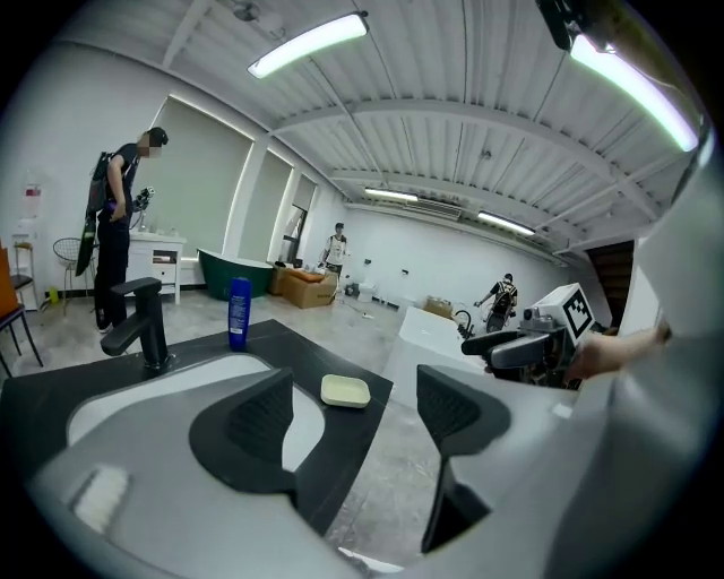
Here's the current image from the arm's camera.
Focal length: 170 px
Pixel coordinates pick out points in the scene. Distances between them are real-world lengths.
Query: Compute the norm of the vector from the point at [492, 253] to the point at [269, 310].
Result: 5.25 meters
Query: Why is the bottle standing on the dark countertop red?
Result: It's actually blue, not red.
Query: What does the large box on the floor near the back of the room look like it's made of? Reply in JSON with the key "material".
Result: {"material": "cardboard"}
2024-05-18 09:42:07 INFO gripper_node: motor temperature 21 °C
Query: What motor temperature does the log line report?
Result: 21 °C
Query: Checking: how far is the point at [346, 391] from my camera right now?
Result: 0.35 meters
Query: What depth would a depth sensor at the camera report for the point at [269, 310]?
Result: 2.32 meters
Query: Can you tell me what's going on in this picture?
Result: A fisheye view from a gripper shows a sink with a dark countertop in a large white room, where several people are standing or working in the background.
Query: How far off is the point at [346, 391] from the point at [300, 344]?
Result: 0.24 meters
